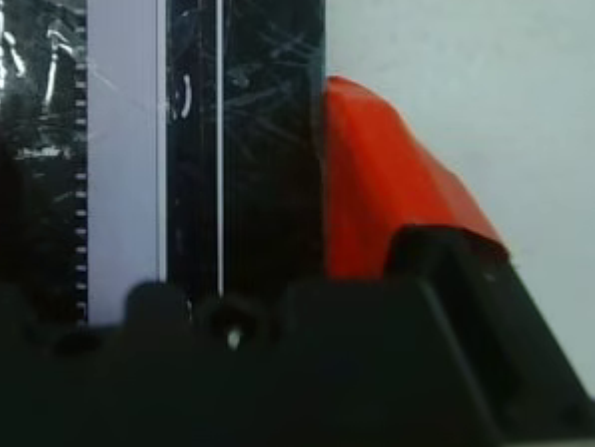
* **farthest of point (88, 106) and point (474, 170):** Point (474, 170)
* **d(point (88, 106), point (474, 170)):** 0.102 metres
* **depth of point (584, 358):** 0.166 metres
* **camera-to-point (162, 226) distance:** 0.106 metres
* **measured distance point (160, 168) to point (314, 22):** 0.040 metres
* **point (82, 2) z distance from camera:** 0.101 metres
